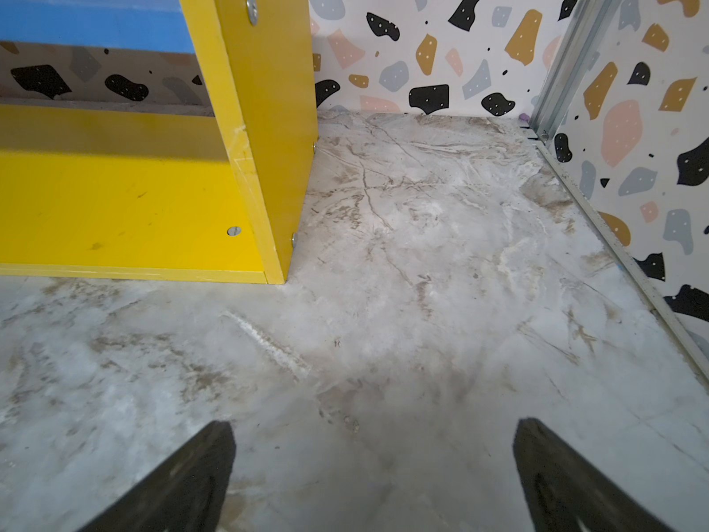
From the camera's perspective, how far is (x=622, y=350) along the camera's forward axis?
7.16 inches

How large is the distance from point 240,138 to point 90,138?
0.864 feet

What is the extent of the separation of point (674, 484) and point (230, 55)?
273 mm

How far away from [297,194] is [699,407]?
11.35 inches

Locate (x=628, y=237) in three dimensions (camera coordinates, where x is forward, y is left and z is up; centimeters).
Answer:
(30.0, -29.6, 2.9)

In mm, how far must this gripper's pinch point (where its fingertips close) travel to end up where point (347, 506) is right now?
68

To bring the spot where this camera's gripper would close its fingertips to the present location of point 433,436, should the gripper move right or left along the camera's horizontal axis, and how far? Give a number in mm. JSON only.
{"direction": "right", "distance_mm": 34}

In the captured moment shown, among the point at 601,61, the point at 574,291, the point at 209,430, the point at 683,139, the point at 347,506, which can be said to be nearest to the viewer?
the point at 209,430

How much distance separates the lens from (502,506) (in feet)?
0.444

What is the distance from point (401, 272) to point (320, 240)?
6.9 cm

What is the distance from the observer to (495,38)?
35.7 cm

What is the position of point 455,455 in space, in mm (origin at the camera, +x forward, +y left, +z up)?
(149, -52, -90)

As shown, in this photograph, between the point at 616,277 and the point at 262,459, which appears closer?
the point at 262,459

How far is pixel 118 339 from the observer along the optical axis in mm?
188

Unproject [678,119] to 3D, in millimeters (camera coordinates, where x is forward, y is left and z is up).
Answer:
(250, -297, 125)

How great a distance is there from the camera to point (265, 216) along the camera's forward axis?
6.66 inches

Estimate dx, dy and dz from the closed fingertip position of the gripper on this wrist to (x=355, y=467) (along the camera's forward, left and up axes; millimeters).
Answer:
(51, 7, -42)

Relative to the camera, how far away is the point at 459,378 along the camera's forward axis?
6.79 inches

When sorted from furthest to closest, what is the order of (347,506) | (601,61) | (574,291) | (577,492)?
(601,61) > (574,291) > (347,506) > (577,492)

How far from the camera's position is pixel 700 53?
0.234m

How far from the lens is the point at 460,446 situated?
151mm

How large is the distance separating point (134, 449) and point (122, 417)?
0.018m

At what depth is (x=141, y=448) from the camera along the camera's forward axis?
0.153 m

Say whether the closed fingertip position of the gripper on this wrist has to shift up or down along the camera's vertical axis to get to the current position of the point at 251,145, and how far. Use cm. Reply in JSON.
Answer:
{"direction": "up", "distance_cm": 10.2}

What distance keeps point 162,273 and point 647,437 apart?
12.01 inches

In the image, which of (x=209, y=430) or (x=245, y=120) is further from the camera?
(x=245, y=120)

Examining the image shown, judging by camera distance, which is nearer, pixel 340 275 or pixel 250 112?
pixel 250 112
